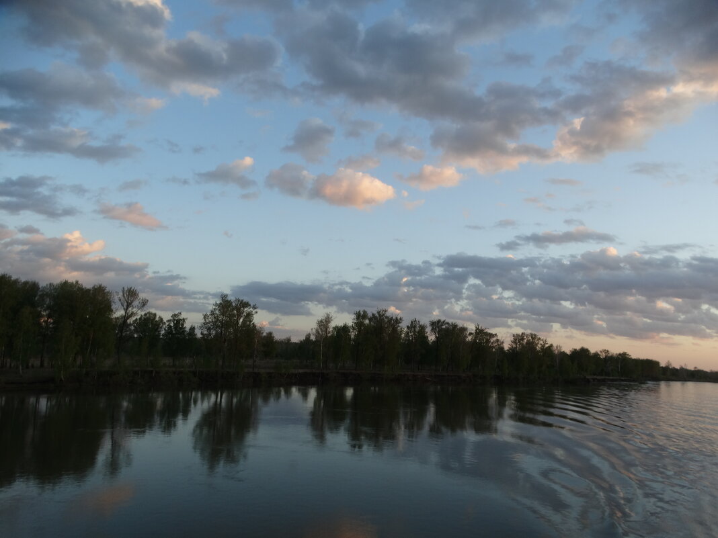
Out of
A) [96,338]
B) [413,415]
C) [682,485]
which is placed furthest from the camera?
[96,338]

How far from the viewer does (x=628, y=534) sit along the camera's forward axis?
52.3ft

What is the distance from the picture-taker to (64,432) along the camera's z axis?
1136 inches

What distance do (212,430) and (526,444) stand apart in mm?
20905

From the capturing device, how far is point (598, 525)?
16.5 meters

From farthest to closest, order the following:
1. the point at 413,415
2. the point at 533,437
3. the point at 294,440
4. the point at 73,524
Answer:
the point at 413,415
the point at 533,437
the point at 294,440
the point at 73,524

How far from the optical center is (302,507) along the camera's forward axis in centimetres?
1683

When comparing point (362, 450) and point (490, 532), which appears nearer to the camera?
point (490, 532)

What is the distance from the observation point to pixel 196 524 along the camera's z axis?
48.8 ft

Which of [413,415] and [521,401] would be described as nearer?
[413,415]

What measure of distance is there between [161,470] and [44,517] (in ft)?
20.2

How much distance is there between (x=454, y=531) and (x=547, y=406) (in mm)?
49179

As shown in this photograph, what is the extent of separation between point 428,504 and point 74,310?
58.1 meters

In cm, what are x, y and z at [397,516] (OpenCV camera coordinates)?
(136, 872, 1647)

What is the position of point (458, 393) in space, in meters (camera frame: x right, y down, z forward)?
(15.54, 19.46, 72.75)

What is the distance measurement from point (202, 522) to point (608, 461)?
23671 millimetres

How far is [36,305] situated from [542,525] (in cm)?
7302

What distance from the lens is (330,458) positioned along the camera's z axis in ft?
80.0

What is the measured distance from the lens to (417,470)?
22.7 meters

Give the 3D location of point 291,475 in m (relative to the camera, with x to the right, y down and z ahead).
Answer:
(-3.02, 9.22, 20.88)

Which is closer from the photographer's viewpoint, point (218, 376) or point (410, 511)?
point (410, 511)

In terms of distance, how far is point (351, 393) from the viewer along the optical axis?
212 feet

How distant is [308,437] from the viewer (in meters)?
30.0
